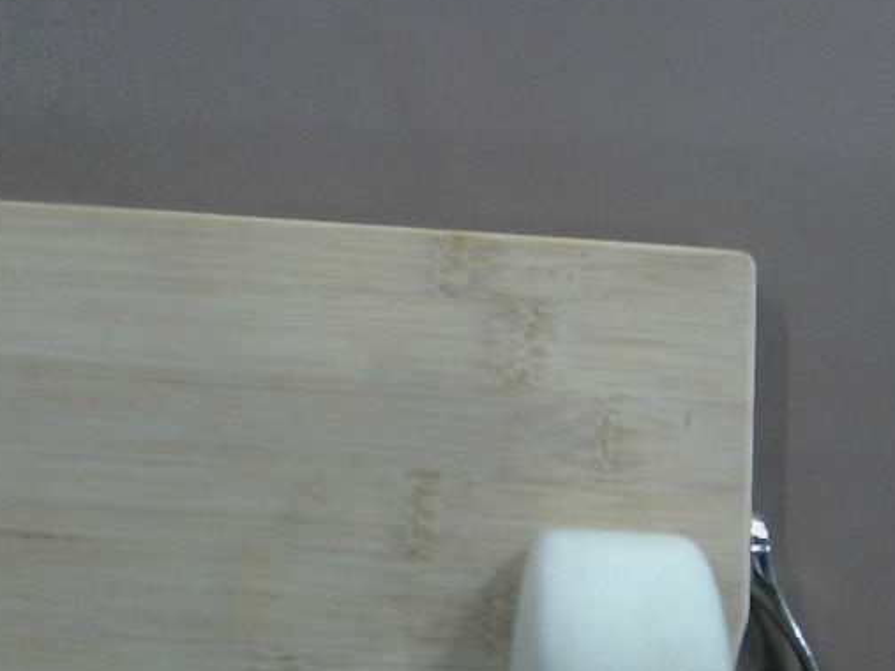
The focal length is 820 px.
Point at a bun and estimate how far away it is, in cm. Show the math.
Position in the image: (620, 604)
Endpoints: (518, 604), (721, 604)
Size in pixels = 721 - 518 = 203 px
True size: about 3.7 cm
Depth = focal length * true size / size in pixels = 820 * 3.7 / 203 = 14.9 cm
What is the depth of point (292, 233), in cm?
18.5
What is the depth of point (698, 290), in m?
0.183
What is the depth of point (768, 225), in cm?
20.2
